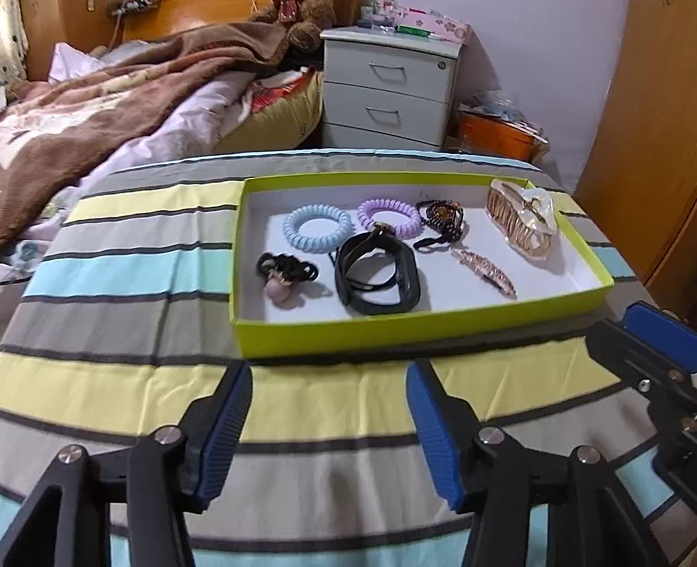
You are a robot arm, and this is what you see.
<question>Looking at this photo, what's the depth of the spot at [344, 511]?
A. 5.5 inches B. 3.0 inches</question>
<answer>A</answer>
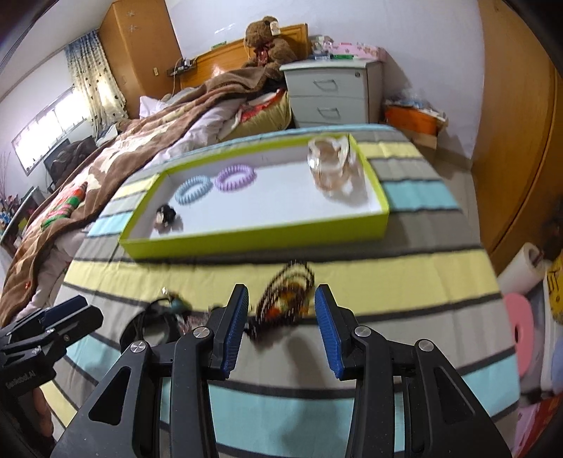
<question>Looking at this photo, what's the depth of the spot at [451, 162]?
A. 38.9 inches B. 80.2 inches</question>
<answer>A</answer>
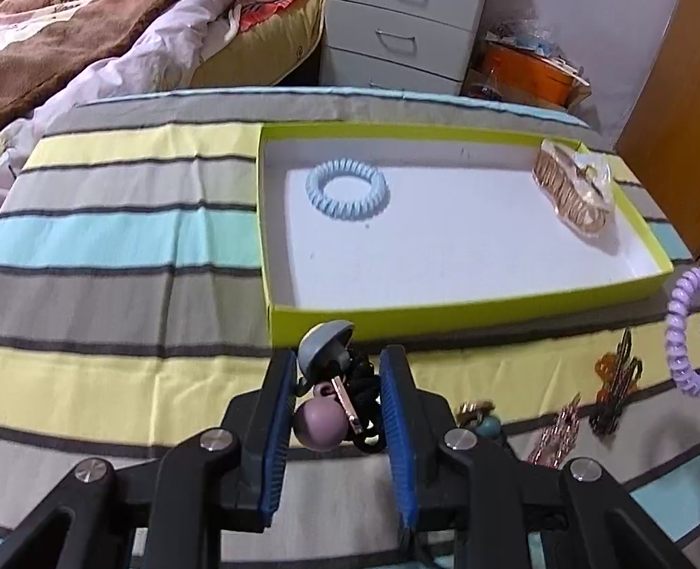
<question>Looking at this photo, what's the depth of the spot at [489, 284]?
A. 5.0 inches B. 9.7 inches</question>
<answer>B</answer>
